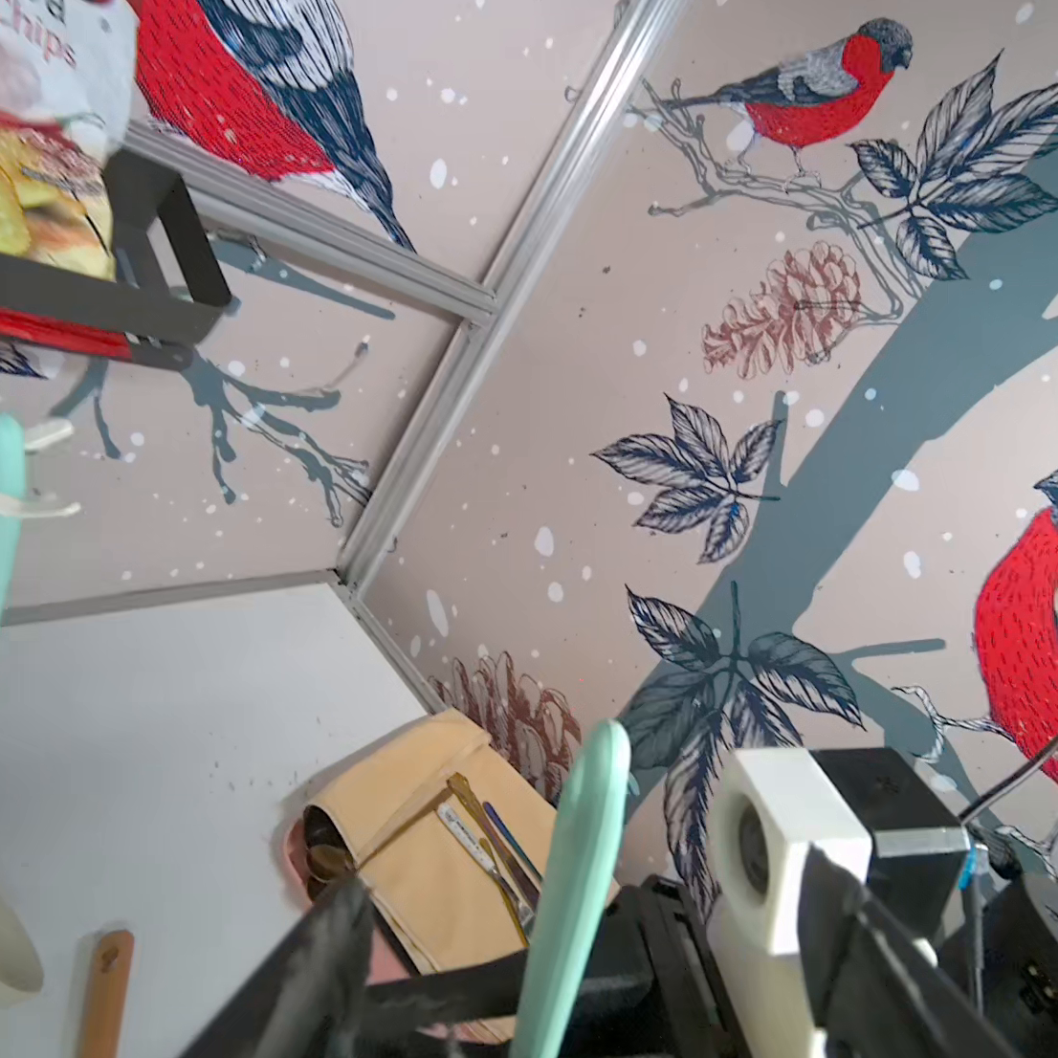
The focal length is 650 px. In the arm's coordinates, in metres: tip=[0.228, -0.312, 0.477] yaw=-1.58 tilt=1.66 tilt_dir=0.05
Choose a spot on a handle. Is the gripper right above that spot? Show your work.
Handle: pixel (537, 1017)
Going straight down, the gripper lands: below the image
Offset right in the image ~ 0.024 m
Offset up in the image ~ 0.024 m
Image right, in the arm's axes = (cos(yaw), sin(yaw)) = (cos(-1.58), sin(-1.58)) = (-0.009, -1.000)
Image up, in the arm's axes = (-sin(yaw), cos(yaw)) = (1.000, -0.009)
Move = offset right * image right + offset up * image up = 0.024 * (-0.009, -1.000) + 0.024 * (1.000, -0.009) = (0.024, -0.024) m
Target = tip + move = (0.228, -0.312) + (0.024, -0.024) = (0.252, -0.336) m
Distance to move = sqrt(0.024**2 + (-0.024)**2) = 0.034 m
Lined up (within 0.02 m)? 0.034 >= 0.02, so no
